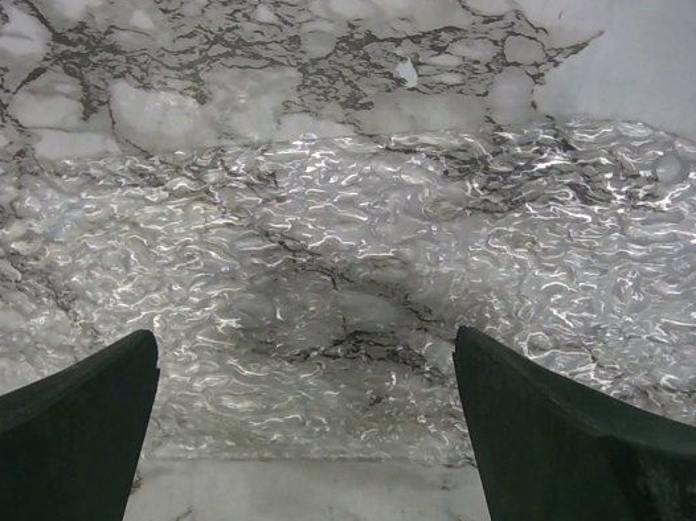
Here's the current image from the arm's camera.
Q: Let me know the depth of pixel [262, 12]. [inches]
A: 6.5 inches
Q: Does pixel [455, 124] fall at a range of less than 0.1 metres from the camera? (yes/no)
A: No
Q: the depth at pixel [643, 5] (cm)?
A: 15.8 centimetres
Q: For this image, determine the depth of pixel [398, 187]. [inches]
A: 6.8 inches
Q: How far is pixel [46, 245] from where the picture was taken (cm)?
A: 18.7 centimetres
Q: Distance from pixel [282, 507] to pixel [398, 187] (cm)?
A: 13.2 centimetres
